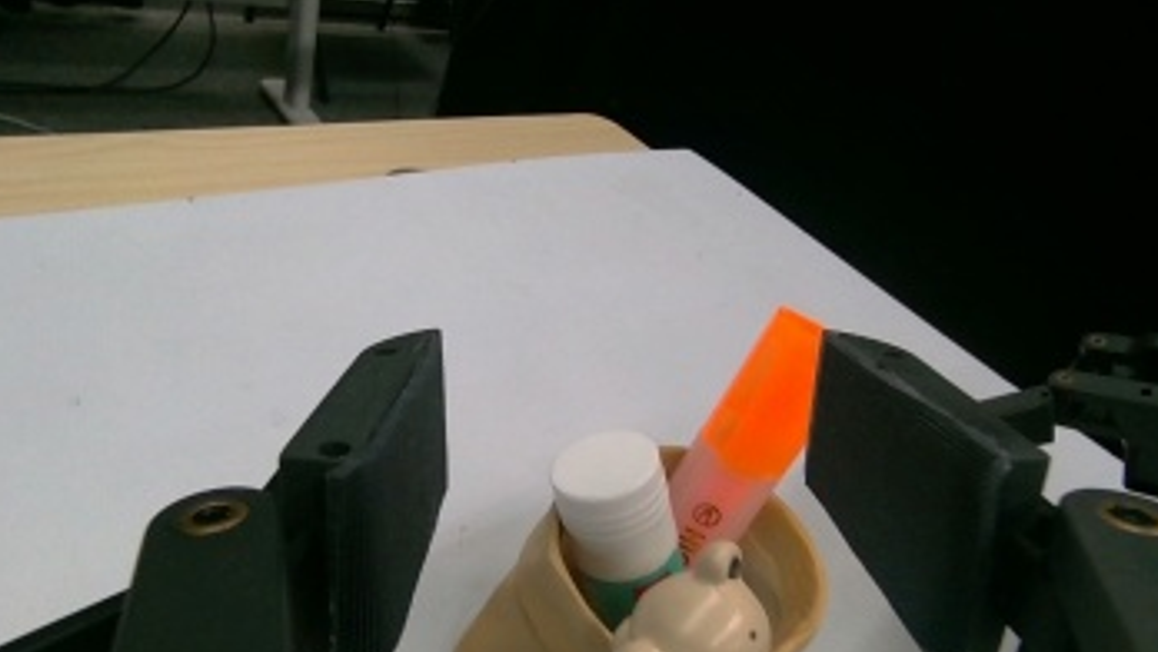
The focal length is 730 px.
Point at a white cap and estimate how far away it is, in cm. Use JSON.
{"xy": [610, 470], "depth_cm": 16.2}
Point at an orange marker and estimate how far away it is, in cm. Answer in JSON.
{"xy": [750, 437], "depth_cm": 18.3}
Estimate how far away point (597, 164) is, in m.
0.510
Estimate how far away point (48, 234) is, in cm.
28.8
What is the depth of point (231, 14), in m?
1.977
